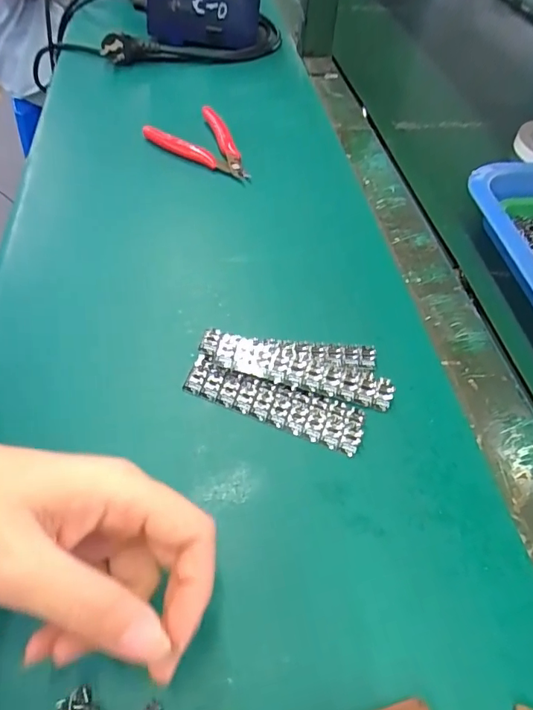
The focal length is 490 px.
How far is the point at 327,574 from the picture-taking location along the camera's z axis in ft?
0.780

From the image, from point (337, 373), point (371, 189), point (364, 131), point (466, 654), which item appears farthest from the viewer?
point (364, 131)

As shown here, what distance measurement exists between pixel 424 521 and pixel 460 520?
21 mm

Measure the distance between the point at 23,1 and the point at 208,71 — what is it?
646 millimetres

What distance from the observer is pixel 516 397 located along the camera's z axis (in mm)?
307

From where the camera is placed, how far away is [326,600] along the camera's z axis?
231 millimetres

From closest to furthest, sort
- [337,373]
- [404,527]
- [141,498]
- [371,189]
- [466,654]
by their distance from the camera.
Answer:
[141,498] → [466,654] → [404,527] → [337,373] → [371,189]

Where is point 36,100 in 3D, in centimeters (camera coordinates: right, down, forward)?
(-50.9, -56.1, 107.5)

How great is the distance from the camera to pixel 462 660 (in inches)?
8.45

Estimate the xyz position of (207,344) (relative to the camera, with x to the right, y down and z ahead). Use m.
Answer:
(-0.037, -0.006, 0.304)

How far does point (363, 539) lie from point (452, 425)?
94 millimetres

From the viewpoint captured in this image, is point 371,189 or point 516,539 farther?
point 371,189

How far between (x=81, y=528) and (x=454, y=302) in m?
0.296

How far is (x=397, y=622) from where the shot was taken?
0.734 feet

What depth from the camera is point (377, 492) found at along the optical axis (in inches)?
10.26

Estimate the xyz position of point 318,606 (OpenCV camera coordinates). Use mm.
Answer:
(25, 118, 229)

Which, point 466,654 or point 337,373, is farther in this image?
point 337,373

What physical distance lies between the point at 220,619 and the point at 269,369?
0.137 m

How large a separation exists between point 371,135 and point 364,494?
40.3 cm

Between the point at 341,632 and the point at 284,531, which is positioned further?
the point at 284,531

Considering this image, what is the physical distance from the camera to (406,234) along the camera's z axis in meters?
0.411

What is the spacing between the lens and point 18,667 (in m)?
0.207

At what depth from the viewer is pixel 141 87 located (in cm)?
61.2
